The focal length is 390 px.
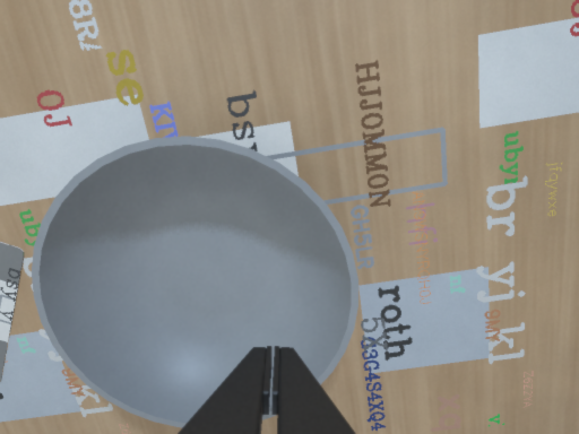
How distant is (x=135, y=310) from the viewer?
0.622 feet

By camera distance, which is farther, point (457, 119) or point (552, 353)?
point (552, 353)

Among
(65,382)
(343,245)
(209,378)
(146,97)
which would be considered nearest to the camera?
(343,245)

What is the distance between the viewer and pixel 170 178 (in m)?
0.17

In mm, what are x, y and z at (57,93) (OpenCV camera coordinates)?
(-102, -54, 169)

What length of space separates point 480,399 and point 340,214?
13.6 cm

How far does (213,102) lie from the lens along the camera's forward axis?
0.17m

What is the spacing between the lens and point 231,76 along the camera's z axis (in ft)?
0.55

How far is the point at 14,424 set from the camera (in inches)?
8.78

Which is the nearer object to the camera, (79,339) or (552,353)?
(79,339)

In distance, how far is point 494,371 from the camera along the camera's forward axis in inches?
8.29

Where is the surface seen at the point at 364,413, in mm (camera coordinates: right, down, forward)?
(43, 112, 219)

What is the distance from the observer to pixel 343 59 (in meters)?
0.16

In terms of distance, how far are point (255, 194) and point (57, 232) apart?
3.17 inches

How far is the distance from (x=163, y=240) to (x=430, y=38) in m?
0.15

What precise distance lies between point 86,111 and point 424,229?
6.49 inches

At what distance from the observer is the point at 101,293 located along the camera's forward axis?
0.18 m

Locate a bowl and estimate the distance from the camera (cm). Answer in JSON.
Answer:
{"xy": [189, 272], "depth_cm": 19.0}
